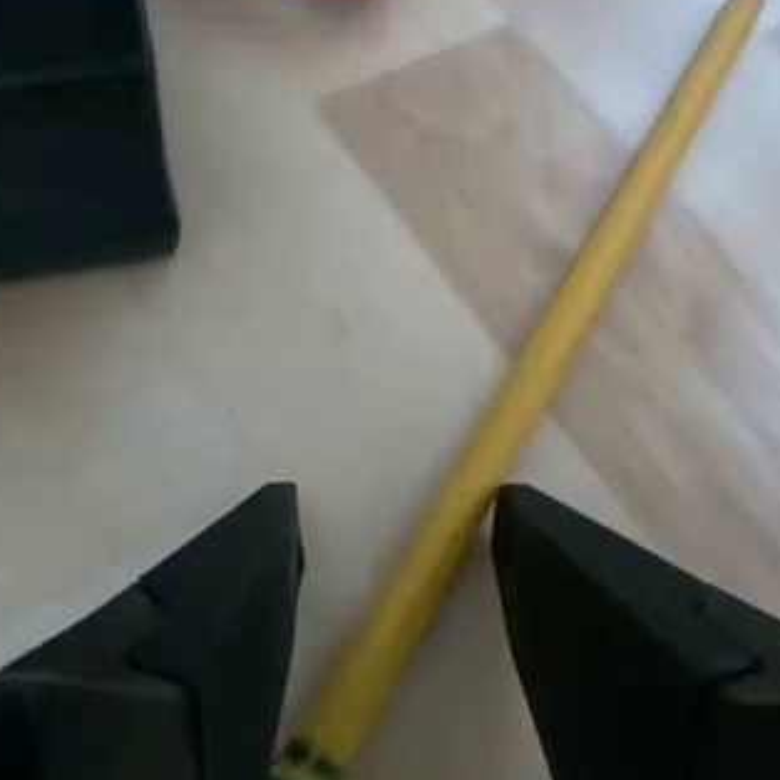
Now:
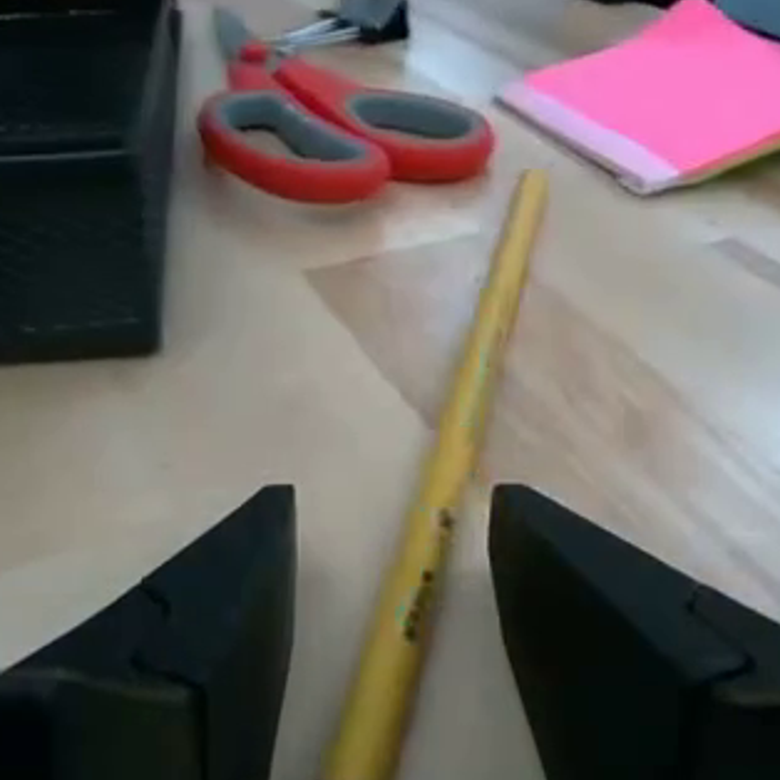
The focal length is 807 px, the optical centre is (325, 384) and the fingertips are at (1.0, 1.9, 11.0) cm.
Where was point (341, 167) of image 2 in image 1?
out of view
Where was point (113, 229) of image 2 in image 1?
[107, 142]
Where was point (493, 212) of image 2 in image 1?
out of view
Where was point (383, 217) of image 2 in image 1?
out of view
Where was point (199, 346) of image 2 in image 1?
[219, 241]
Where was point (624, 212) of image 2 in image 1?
out of view
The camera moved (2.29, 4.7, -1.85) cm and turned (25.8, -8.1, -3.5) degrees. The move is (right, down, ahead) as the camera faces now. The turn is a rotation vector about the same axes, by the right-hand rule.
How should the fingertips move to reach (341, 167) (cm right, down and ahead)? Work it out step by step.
Same point in image 1: out of view, so can't triangulate
Depth by eye ≈ 20.4 cm
Right of the camera = (x - centre x) * depth / focal length = (341 - 325) * 20.4 / 807 = 0.4 cm
Down from the camera = (y - centre y) * depth / focal length = (167 - 384) * 20.4 / 807 = -5.5 cm
From the fingertips = (right, down, depth) - fingertips = (0.4, -5.5, 20.4) - (1.0, 1.9, 11.0) = (-0.6, -7.4, 9.4) cm
Between the fingers? no
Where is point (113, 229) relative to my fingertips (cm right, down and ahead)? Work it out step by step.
Same point in image 1: (107, 142)
Lens distortion: small
With the camera's turn undone = (107, 142) rotated by (-25.8, 8.1, 3.5) degrees = (236, 506)
Disparity in y = 506 - 229 = 277 px
Pixels from centre = 506 - 384 = 122 px
Depth = (focal length * move down - pixels from centre * move ahead) / disparity = (807 * 4.7 - 122 * (-1.85)) / 277 = (3792.9 - (-225.7)) / 277 = 4018.6 / 277 = 14.5 cm
Right of the camera = (x - centre x) * depth / focal length = (113 - 325) * 14.5 / 807 = -3.8 cm
Down from the camera = (y - centre y) * depth / focal length = (229 - 384) * 14.5 / 807 = -2.8 cm
From the fingertips = (right, down, depth) - fingertips = (-3.8, -2.8, 14.5) - (1.0, 1.9, 11.0) = (-4.8, -4.7, 3.5) cm
Between the fingers? no
